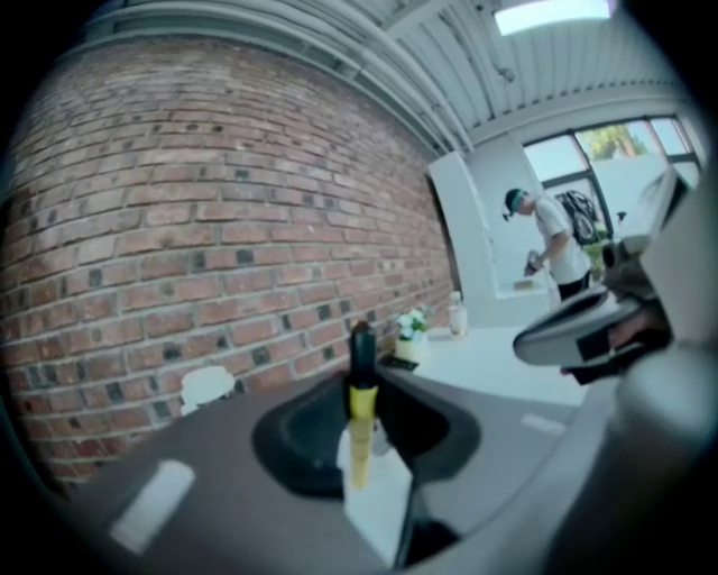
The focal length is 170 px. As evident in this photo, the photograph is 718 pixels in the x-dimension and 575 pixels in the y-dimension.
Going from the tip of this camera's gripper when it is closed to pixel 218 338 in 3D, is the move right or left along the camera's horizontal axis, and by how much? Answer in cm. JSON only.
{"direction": "left", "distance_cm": 30.5}

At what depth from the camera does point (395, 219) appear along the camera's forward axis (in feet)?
2.559

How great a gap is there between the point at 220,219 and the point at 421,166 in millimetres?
1494

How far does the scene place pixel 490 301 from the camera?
1006 millimetres

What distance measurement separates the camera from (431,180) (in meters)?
1.300

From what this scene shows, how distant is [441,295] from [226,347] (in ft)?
3.554

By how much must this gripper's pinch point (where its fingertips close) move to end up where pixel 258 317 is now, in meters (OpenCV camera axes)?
(-0.240, 0.013, 0.242)

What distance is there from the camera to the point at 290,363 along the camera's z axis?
38.2 centimetres

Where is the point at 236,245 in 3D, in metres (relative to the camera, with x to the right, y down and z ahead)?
(-0.284, -0.099, 0.333)

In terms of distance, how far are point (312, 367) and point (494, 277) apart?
122.3 cm

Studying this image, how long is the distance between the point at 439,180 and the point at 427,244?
2.017ft

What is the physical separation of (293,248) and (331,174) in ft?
1.119

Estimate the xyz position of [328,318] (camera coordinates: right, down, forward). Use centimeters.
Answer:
(-9.0, 8.5, 47.3)

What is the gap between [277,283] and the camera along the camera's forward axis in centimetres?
39.1

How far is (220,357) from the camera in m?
0.283

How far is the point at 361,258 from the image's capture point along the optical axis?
59.1 cm

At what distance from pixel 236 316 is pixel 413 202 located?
41.33 inches

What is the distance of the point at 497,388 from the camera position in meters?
0.276

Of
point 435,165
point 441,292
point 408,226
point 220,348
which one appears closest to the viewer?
point 220,348

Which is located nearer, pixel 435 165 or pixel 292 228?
pixel 292 228

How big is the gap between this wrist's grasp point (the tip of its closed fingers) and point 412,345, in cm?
42.6

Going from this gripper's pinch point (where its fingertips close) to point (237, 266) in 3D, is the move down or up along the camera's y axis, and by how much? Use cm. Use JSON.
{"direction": "up", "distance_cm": 10.2}

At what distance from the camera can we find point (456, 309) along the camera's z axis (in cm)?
58.3

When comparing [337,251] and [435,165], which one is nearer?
[337,251]

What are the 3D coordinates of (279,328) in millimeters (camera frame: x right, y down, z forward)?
(-193, 97, 381)

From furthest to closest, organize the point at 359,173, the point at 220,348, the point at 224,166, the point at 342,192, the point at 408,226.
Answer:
the point at 408,226 → the point at 359,173 → the point at 342,192 → the point at 224,166 → the point at 220,348
